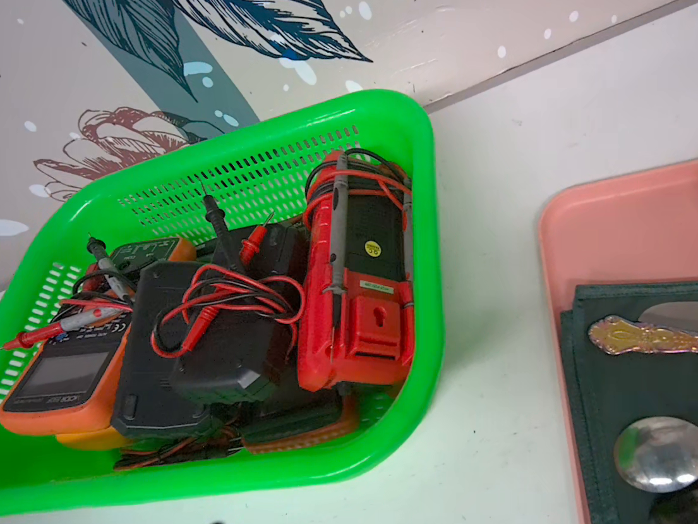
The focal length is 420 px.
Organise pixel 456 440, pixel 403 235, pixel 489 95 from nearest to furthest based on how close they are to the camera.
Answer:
1. pixel 456 440
2. pixel 403 235
3. pixel 489 95

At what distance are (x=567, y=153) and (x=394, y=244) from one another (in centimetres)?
17.6

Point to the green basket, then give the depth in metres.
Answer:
(157, 483), 0.252 metres

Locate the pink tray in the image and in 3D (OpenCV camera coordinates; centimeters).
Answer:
(650,221), at (22.4, -2.9, 28.0)

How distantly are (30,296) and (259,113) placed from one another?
0.271 m

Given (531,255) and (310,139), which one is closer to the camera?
(531,255)

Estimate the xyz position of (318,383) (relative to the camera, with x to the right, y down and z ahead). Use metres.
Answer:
(-0.017, 0.070, 0.267)

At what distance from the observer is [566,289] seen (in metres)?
0.285

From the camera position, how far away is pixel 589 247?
29.3 cm

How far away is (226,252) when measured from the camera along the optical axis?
0.983 ft

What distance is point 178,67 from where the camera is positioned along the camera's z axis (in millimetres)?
498

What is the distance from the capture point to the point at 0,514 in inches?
11.88

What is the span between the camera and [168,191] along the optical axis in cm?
43.9

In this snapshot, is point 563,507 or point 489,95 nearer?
point 563,507

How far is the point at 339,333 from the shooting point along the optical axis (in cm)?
26.1

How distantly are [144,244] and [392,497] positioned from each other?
0.311 m

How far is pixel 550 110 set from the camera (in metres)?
0.383

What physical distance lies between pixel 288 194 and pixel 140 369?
0.595ft

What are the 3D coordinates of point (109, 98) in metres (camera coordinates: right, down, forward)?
(-0.239, -0.155, 0.522)
